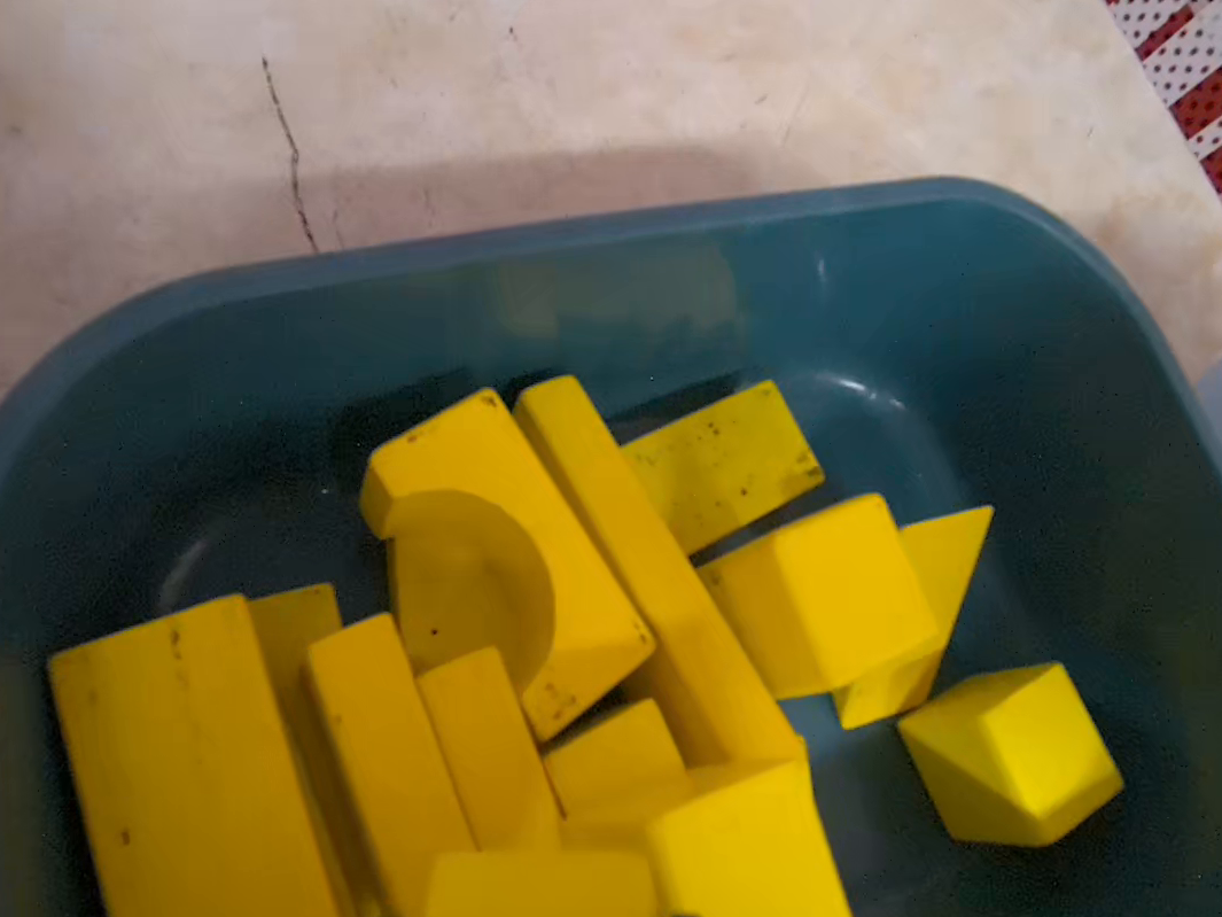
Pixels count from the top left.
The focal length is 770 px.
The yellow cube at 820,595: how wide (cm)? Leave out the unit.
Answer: 3.5
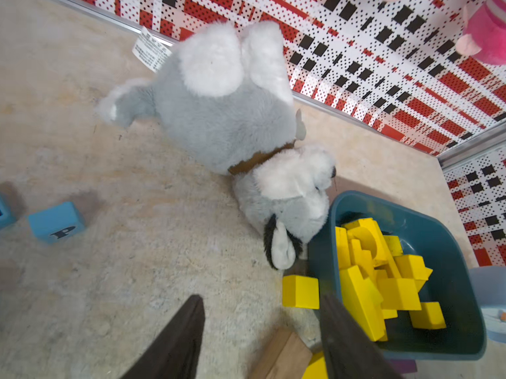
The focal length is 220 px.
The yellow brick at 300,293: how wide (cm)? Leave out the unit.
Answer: 4.0
